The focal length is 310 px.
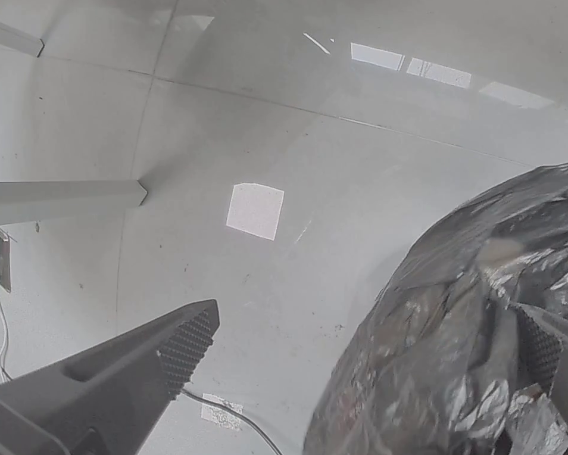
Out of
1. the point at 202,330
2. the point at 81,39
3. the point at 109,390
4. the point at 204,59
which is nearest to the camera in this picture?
the point at 109,390

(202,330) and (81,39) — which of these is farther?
(81,39)

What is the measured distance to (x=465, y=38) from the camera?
25.3 cm

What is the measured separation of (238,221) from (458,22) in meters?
0.341

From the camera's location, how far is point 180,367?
90 mm

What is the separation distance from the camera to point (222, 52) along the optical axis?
327 mm

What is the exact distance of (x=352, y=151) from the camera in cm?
31.3

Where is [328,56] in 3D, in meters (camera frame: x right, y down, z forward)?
(0.043, -0.184, 0.298)

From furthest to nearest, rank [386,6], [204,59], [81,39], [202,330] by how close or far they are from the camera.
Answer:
[81,39], [204,59], [386,6], [202,330]

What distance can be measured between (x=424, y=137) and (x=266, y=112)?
0.177m

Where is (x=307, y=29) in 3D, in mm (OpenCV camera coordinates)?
(18, -218, 297)

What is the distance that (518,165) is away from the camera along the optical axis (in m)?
0.269

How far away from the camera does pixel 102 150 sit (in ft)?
1.298

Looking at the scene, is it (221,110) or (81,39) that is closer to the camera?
(221,110)

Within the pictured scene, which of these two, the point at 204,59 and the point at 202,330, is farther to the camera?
the point at 204,59

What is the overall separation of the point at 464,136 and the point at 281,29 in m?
0.240

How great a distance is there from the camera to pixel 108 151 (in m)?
0.393

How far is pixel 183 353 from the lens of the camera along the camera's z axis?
0.091m

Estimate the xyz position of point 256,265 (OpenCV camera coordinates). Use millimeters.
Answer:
(-32, 44, 367)

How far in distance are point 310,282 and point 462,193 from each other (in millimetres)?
196

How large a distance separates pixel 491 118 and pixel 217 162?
31.4cm

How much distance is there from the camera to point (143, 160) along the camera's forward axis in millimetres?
380

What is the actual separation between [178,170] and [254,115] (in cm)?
11.5
